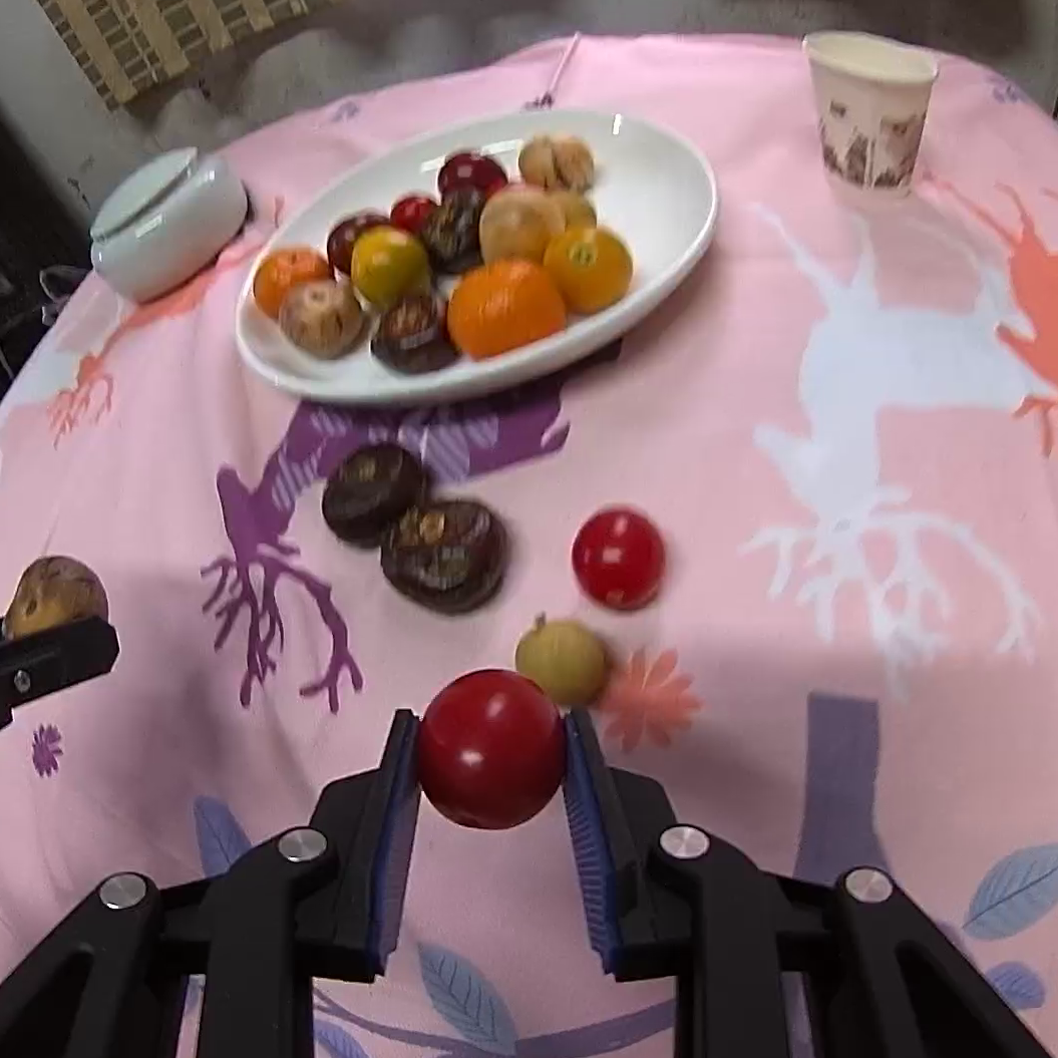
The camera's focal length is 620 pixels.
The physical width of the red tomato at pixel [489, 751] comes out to 2.7cm.
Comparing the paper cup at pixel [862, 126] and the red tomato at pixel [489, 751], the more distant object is the paper cup.
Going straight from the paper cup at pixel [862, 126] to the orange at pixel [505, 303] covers 21.4cm.
